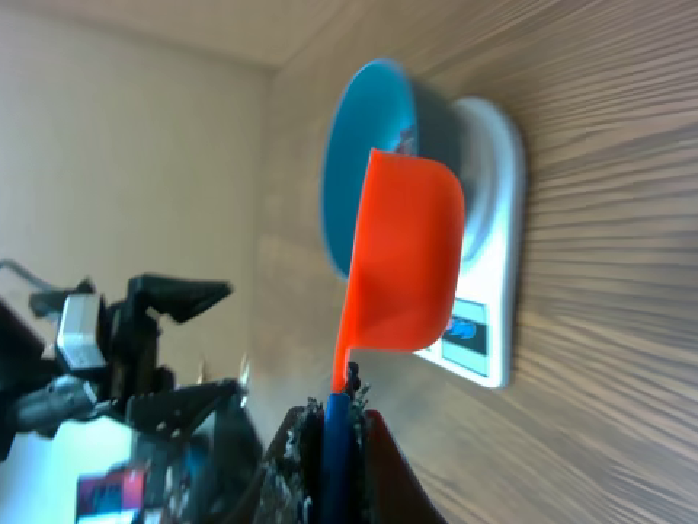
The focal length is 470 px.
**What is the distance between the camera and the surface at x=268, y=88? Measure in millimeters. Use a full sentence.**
Relative to the camera, the surface at x=268, y=88 sits at a depth of 1069 mm.

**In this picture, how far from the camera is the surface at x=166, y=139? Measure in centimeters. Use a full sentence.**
From the viewpoint of this photo, the surface at x=166, y=139 is 100.2 cm away.

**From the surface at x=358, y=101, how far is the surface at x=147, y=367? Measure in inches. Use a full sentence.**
The estimated distance from the surface at x=147, y=367 to the surface at x=358, y=101 is 11.4 in.

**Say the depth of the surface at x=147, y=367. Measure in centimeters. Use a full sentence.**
The range from the camera to the surface at x=147, y=367 is 40.3 cm.

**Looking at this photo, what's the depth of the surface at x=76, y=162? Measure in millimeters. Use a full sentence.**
The surface at x=76, y=162 lies at roughly 938 mm from the camera.

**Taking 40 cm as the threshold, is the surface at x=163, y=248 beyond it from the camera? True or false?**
True

